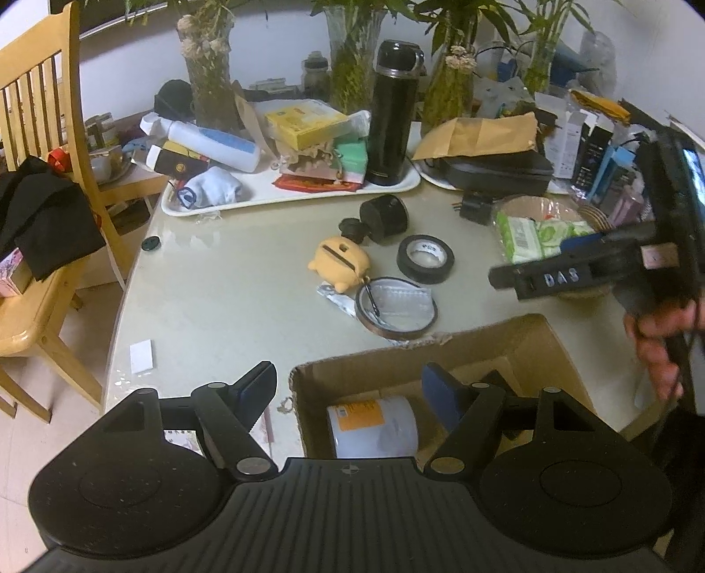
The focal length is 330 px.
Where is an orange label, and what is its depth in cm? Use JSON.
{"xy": [363, 414], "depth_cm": 22.5}
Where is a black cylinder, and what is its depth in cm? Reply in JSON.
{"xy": [400, 60], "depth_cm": 36.0}
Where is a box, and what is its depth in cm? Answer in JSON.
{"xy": [522, 347], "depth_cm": 29.6}
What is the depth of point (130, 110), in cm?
82.7
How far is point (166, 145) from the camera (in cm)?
44.3
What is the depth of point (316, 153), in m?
0.435
